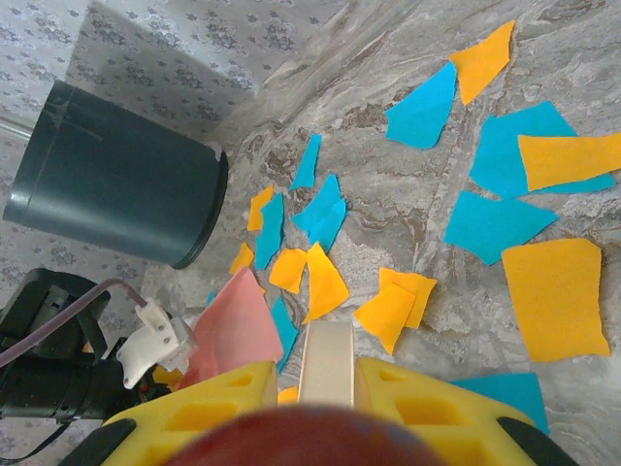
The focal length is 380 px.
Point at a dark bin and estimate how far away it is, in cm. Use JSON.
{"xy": [111, 180], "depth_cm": 52.8}
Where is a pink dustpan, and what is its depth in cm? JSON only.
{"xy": [236, 334], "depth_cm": 45.5}
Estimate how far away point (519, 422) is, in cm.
6.1
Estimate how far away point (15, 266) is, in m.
0.729
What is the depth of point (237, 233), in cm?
54.2
